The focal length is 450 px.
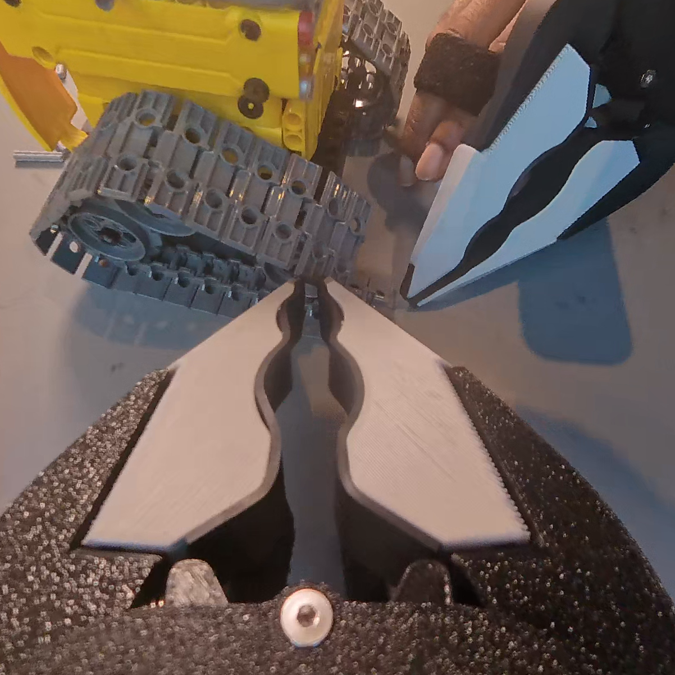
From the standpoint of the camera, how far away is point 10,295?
0.191 m

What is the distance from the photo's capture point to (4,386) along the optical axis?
0.577 ft

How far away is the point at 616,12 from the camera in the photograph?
0.481 feet

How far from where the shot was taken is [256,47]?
115mm

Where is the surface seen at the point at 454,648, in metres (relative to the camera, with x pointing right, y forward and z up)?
(0.012, 0.051, -0.034)

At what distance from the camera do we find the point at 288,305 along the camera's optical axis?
0.404ft

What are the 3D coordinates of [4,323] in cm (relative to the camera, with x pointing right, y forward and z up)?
(-14.2, 18.6, 0.6)

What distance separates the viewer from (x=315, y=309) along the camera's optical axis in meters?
0.180

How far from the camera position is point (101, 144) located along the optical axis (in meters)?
0.131

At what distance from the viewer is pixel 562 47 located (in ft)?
0.486

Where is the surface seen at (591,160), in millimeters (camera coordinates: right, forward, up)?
(95, 174, 67)

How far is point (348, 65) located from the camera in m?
0.183
